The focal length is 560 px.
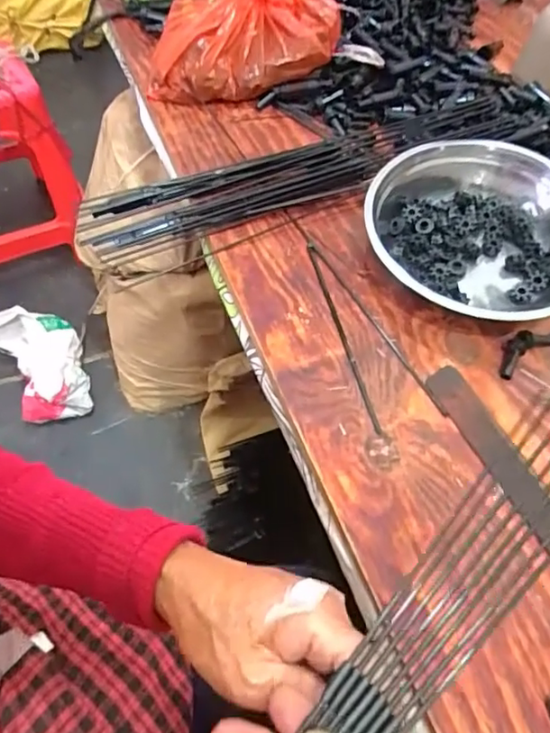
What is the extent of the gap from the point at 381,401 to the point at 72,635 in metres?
0.32

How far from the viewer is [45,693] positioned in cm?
43.3

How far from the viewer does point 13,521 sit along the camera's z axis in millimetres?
347

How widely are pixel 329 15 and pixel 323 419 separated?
577 mm

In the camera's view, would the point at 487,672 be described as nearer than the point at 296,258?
Yes

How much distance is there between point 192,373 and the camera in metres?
1.20

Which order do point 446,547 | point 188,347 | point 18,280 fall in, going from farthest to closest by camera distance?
1. point 18,280
2. point 188,347
3. point 446,547

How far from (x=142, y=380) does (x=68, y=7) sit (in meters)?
1.67

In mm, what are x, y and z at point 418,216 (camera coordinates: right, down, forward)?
(153, -163, 591)

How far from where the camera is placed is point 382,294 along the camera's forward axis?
562 mm

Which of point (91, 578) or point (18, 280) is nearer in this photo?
point (91, 578)

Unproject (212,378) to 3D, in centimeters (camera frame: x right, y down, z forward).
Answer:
(-13.1, 1.9, 116.6)

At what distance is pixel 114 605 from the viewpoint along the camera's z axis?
34.1 cm

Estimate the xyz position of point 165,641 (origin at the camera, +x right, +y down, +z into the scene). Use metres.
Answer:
(-0.091, 0.223, 0.489)

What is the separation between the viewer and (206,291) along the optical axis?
1000 millimetres

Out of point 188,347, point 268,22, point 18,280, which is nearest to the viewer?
point 268,22

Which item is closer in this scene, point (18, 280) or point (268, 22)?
point (268, 22)

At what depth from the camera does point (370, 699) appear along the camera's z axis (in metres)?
0.28

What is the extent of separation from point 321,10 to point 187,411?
879 mm

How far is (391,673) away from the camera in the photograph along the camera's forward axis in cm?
28.8

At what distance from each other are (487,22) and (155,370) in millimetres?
940

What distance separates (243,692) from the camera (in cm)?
28.4

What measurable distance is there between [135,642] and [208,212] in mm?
405
